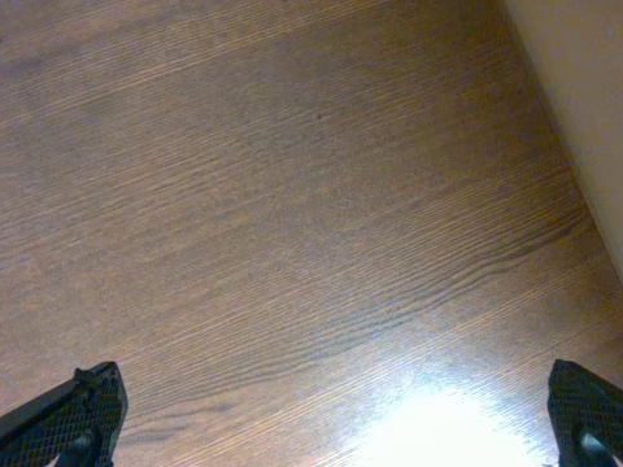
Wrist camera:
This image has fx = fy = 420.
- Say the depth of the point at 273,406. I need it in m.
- 0.343 m
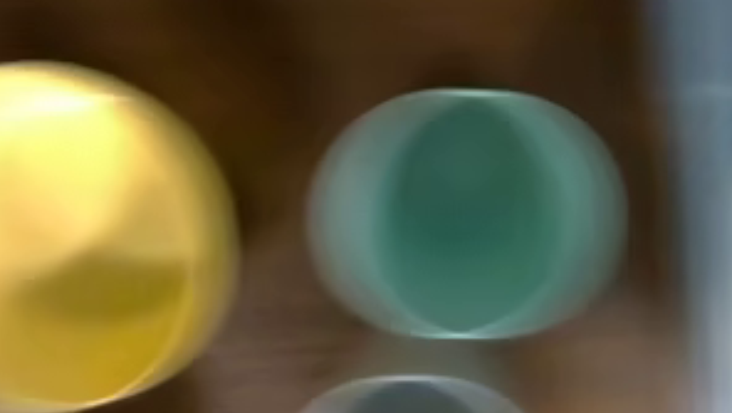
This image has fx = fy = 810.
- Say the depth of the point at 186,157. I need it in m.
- 0.330 m
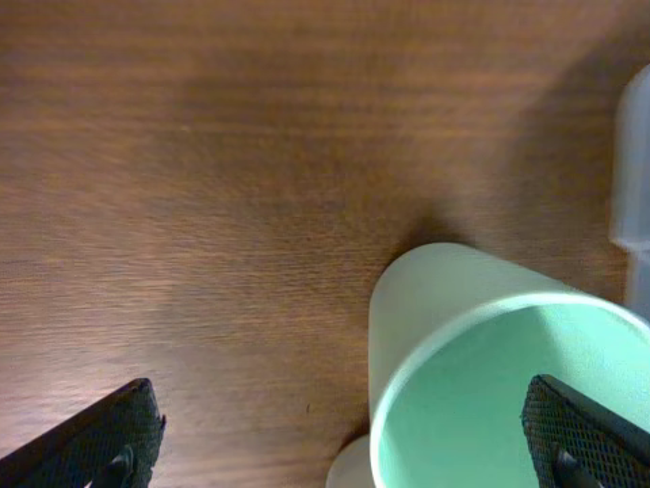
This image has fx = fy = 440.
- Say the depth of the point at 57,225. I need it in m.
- 0.177 m
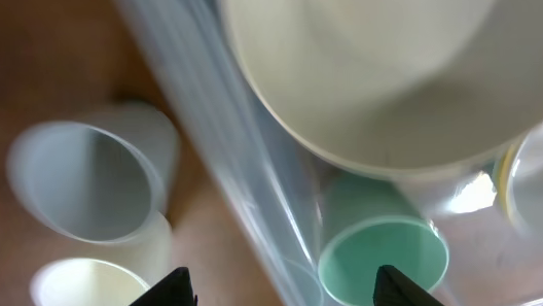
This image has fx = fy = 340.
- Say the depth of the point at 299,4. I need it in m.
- 0.188 m
